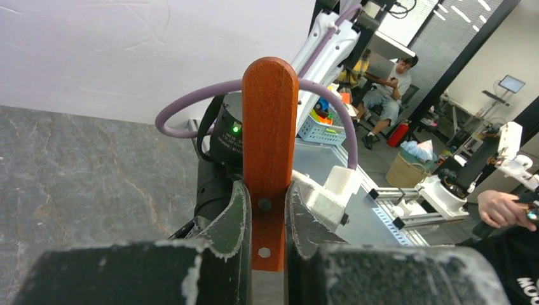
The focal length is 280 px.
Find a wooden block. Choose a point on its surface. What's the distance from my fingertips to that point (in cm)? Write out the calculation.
Where the fingertips would meet: pixel (270, 187), depth ~ 14.9 cm
Wooden block: pixel (270, 87), depth ~ 12.1 cm
Ahead = object depth - fingertip depth = 12.1 - 14.9 = -2.8 cm
Right of the fingertips ~ 0.0 cm
Down from the fingertips ~ -4.8 cm
Straight-line distance = sqrt(ahead**2 + right**2 + down**2) = sqrt((-2.8)**2 + 0.0**2 + (-4.8)**2) = 5.6 cm
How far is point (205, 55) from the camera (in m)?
0.645
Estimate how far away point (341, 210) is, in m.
0.185
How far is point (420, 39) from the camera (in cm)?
394.7
